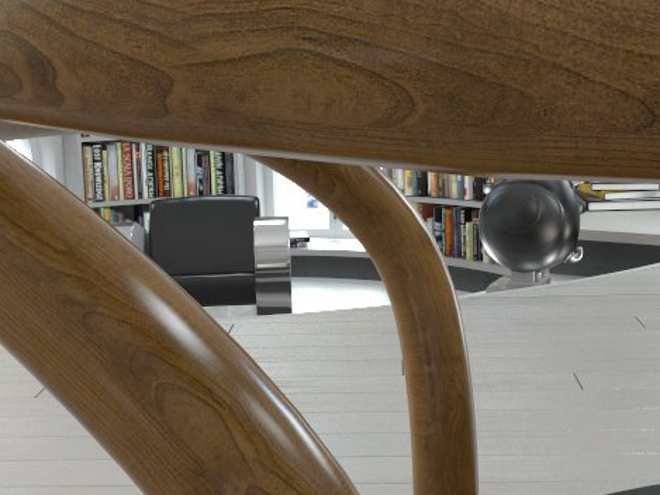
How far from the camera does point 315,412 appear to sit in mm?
2409

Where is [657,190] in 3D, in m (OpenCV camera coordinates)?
(1.32, -0.23, 5.04)

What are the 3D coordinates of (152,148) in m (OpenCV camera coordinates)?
(-1.07, -0.60, 7.48)

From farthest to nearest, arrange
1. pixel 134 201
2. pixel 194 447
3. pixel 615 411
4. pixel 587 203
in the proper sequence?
pixel 134 201
pixel 587 203
pixel 615 411
pixel 194 447

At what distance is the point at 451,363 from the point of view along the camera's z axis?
1.91 feet

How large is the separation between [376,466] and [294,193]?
28.4 m

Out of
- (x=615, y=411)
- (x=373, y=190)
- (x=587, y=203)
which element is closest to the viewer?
(x=373, y=190)

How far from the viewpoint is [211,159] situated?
756cm

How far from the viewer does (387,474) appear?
2053 mm

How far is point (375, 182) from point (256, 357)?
7.50 feet

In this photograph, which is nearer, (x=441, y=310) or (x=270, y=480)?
(x=270, y=480)

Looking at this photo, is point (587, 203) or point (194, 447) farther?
point (587, 203)

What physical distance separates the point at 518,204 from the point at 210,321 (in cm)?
385

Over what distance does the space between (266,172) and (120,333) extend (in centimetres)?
781

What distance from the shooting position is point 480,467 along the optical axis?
2.07 metres

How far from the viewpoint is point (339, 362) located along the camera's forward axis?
9.12ft

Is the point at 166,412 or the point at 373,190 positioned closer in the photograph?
the point at 166,412

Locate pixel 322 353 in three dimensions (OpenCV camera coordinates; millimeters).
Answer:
(-17, 242, 2859)

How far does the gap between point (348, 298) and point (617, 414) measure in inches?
180

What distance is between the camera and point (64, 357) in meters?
0.22

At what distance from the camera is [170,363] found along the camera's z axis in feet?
0.72

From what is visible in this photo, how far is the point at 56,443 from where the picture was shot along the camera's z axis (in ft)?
7.42

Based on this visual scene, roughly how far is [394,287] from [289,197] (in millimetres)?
29869
